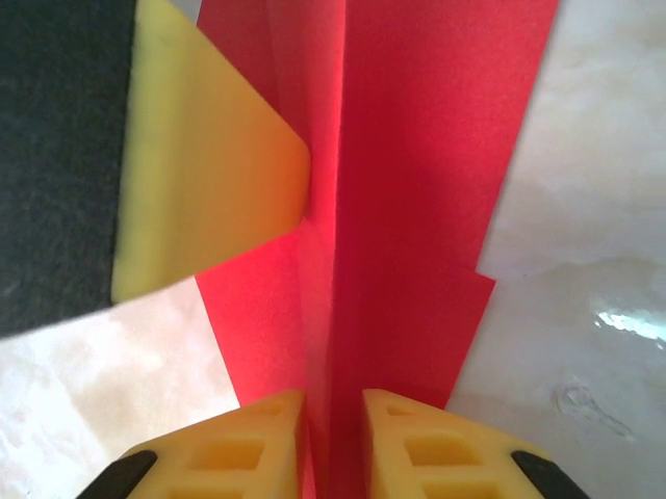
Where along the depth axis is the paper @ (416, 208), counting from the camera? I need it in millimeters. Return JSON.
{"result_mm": 93}
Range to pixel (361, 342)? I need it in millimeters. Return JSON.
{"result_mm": 97}
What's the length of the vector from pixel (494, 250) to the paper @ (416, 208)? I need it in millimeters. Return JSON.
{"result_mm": 19}
